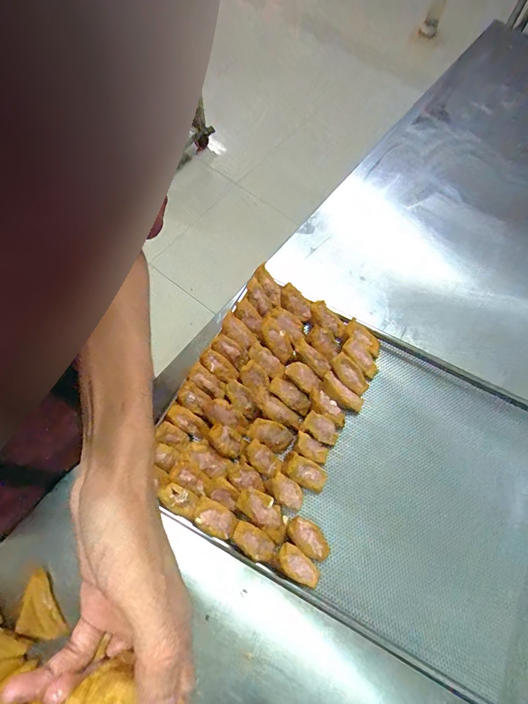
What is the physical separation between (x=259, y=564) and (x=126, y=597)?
0.380 m

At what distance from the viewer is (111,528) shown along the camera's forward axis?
0.629ft

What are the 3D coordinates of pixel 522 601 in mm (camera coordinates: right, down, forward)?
(380, 366, 547)

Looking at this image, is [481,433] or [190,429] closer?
[190,429]

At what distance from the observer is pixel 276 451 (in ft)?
1.902

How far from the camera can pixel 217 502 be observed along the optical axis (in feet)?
1.694

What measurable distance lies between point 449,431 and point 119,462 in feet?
1.902

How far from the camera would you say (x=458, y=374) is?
647 mm

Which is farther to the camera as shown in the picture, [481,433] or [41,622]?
[481,433]

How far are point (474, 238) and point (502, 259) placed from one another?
0.083m

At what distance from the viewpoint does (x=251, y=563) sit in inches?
20.04

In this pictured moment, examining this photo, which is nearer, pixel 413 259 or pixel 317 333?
pixel 317 333

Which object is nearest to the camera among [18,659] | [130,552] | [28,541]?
[130,552]

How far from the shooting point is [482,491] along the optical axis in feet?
2.007

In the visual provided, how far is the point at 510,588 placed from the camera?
556mm

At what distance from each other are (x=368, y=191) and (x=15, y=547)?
1.030m

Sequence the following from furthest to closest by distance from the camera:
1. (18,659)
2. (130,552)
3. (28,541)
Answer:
(28,541)
(18,659)
(130,552)

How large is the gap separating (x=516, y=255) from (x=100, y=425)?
3.094 ft

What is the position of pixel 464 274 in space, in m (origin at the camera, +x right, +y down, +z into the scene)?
(0.524, -0.203, 0.972)

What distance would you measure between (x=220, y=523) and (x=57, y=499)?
0.304m

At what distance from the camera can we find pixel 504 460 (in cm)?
61.7

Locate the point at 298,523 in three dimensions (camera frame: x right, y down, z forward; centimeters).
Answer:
(4.7, 23.3, 50.6)

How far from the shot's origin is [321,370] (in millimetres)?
610
